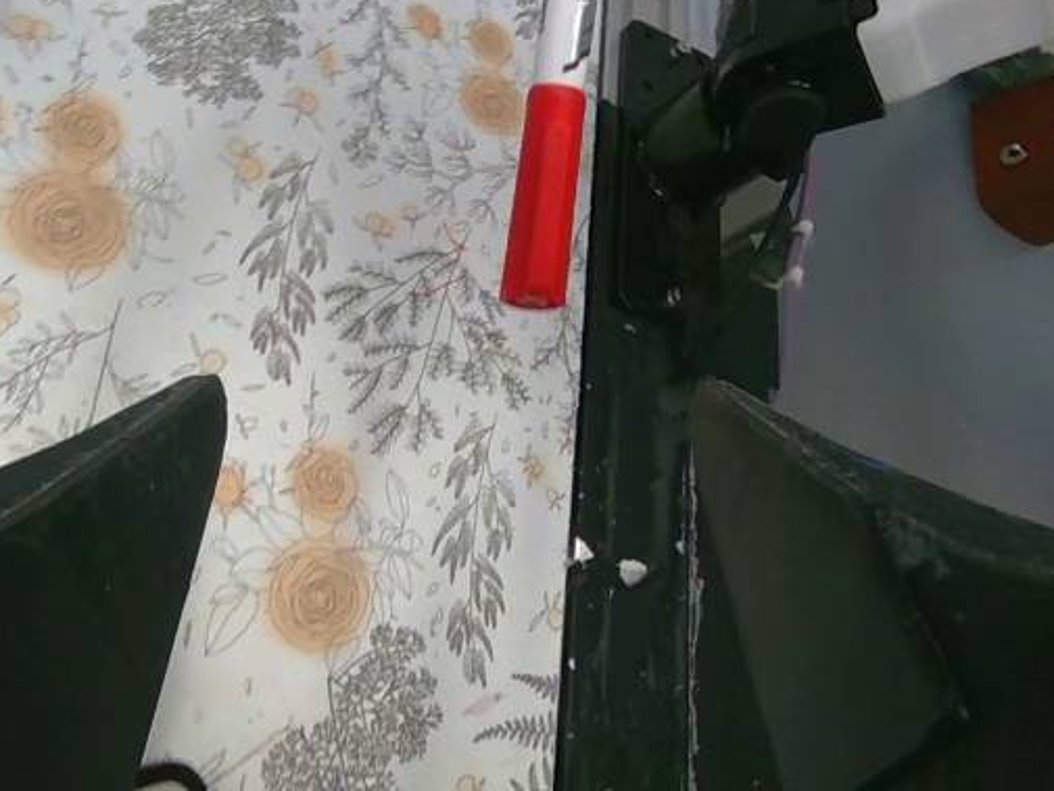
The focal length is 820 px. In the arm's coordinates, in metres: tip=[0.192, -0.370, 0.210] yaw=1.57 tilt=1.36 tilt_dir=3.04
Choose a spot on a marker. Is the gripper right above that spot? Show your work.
Marker: at (535, 278)
Where the gripper would land: (236, 548)
Gap right in the image: about 0.007 m
Gap up in the image: about 0.017 m
Image right, in the arm's axes = (cos(yaw), sin(yaw)) = (cos(1.57), sin(1.57)) = (0.001, 1.000)
Image up, in the arm's axes = (-sin(yaw), cos(yaw)) = (-1.000, 0.001)
Move = gap right * image right + gap up * image up = 0.007 * (0.001, 1.000) + 0.017 * (-1.000, 0.001) = (-0.017, 0.007) m
Target = tip + move = (0.192, -0.370) + (-0.017, 0.007) = (0.175, -0.363) m
Length of the move = sqrt((-0.017)^2 + 0.007^2) = 0.018 m
Lined up (within 0.02 m)? 0.018 < 0.02, so yes
